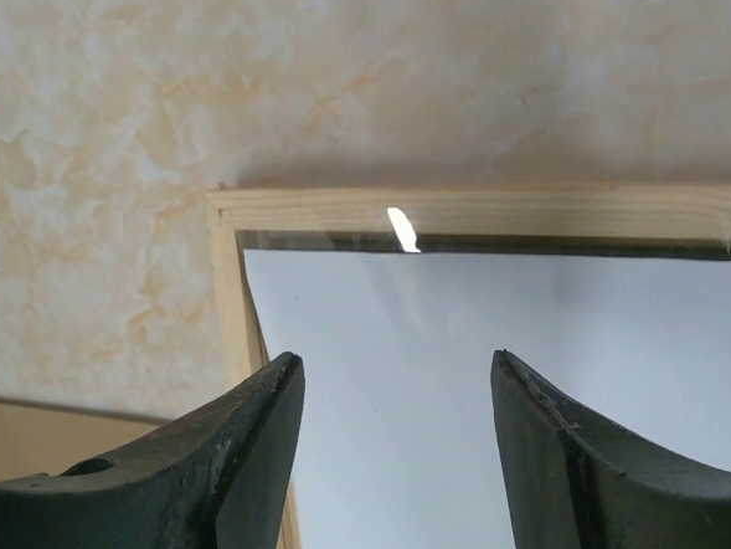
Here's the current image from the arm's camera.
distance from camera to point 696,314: 16.0 cm
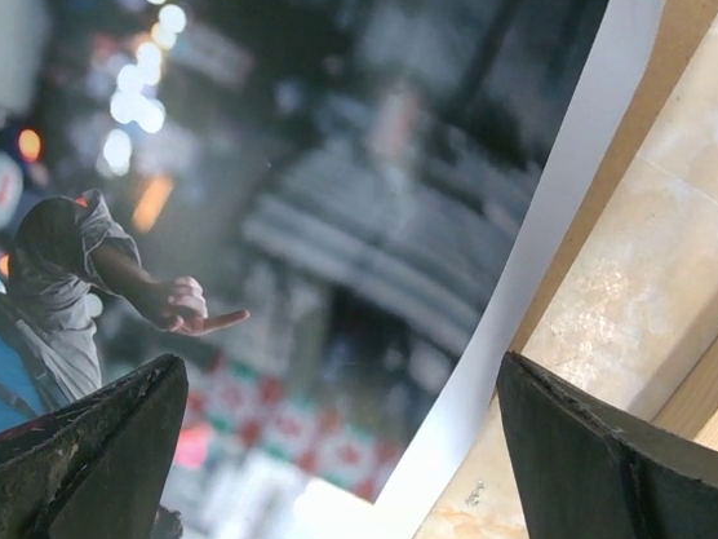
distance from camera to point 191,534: 20.2 cm
